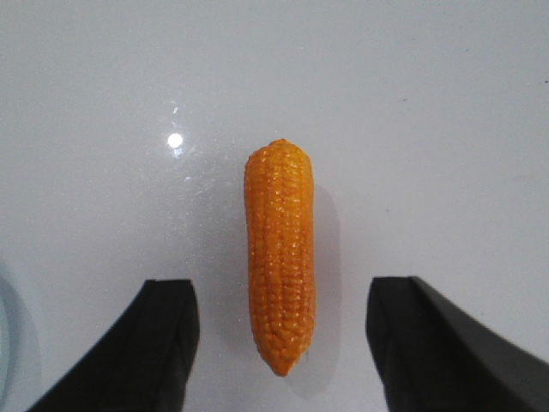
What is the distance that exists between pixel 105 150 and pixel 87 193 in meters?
0.035

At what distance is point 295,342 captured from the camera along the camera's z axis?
234 mm

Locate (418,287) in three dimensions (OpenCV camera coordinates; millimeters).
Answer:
(35, 22, 103)

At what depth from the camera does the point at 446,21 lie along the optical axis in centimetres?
32.7

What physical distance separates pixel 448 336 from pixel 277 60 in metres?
0.281

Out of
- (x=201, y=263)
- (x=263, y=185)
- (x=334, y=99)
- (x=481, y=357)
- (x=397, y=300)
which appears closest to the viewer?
(x=481, y=357)

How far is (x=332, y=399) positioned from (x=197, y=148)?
191 mm

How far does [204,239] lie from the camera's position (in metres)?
0.291

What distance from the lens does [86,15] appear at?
363 mm

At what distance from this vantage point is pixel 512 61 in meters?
0.310

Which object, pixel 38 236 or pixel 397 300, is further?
pixel 38 236

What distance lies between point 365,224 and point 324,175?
44 mm

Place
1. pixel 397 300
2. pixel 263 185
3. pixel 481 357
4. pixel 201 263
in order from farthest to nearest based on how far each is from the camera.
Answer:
1. pixel 201 263
2. pixel 263 185
3. pixel 397 300
4. pixel 481 357

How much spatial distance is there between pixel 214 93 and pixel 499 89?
208 mm

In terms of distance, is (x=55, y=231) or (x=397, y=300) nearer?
(x=397, y=300)

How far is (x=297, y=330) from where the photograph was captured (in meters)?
0.234

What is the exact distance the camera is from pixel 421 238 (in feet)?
0.909

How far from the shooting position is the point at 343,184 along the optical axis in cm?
29.4

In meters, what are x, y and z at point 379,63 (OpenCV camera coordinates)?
(0.081, -0.100, 0.321)

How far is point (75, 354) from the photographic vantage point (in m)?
0.276

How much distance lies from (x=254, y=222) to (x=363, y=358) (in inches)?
4.19

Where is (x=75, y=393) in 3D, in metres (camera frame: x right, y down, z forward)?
(-0.034, 0.034, 0.073)

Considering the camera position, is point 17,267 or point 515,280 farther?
point 17,267
